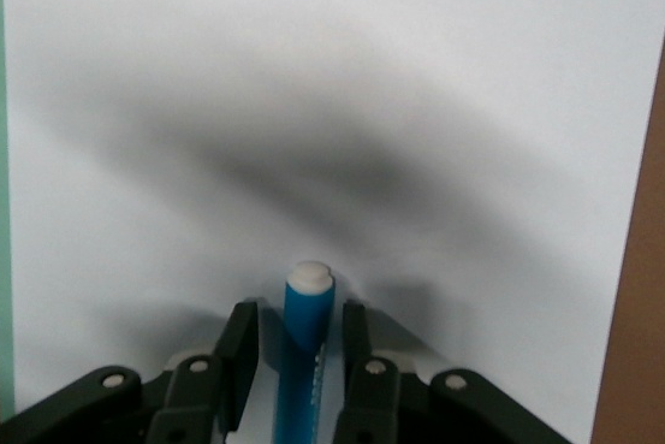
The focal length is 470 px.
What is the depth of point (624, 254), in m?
0.16
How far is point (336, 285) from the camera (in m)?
0.16
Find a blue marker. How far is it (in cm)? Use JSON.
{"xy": [310, 288], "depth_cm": 15.0}
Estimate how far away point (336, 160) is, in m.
0.15
